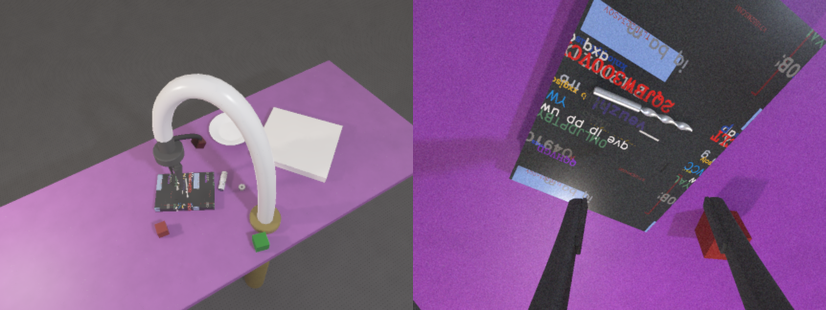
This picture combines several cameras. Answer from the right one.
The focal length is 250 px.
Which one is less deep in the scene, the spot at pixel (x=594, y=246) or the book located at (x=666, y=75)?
the book located at (x=666, y=75)
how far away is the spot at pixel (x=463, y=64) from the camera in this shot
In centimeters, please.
16.2 centimeters
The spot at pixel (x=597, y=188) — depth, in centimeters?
19.6 centimeters
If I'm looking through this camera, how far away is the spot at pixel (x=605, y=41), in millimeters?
139 millimeters
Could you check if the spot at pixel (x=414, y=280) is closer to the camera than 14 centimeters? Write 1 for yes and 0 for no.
0
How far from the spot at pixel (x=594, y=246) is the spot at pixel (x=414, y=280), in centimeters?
21.5 centimeters
